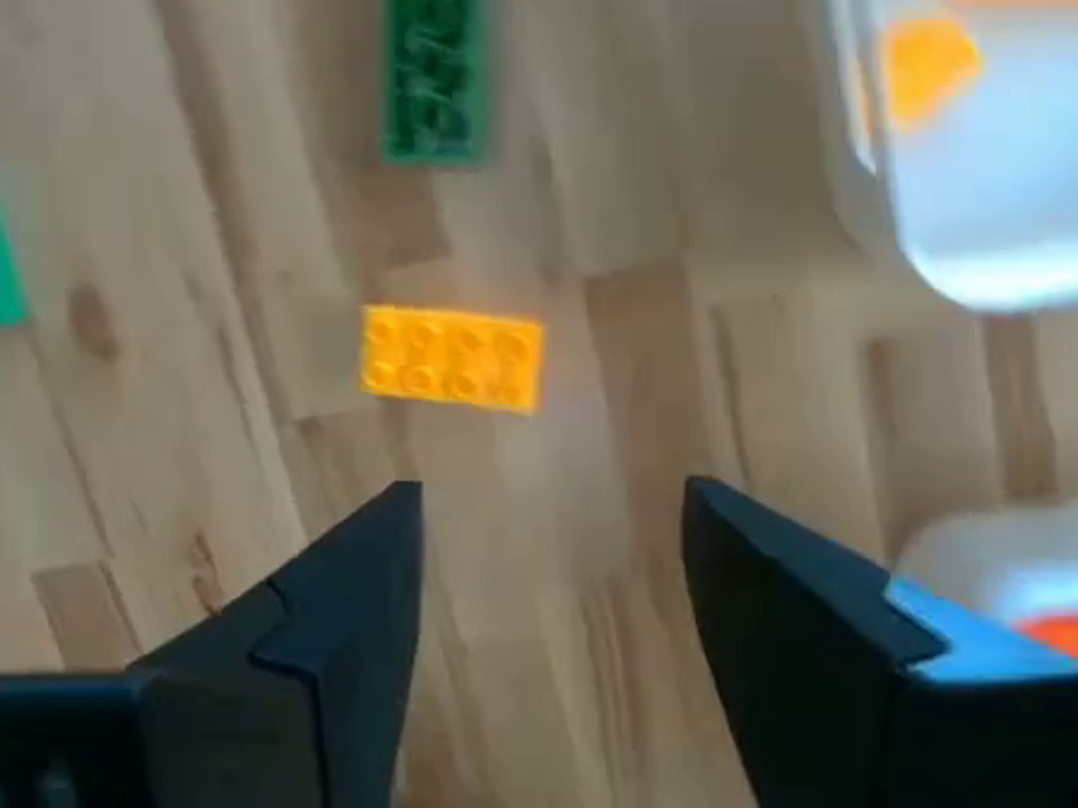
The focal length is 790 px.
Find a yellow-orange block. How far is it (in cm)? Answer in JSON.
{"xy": [458, 359], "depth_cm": 28.1}
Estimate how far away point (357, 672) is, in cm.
7.3
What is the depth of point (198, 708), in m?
0.04
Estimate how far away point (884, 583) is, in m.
0.07
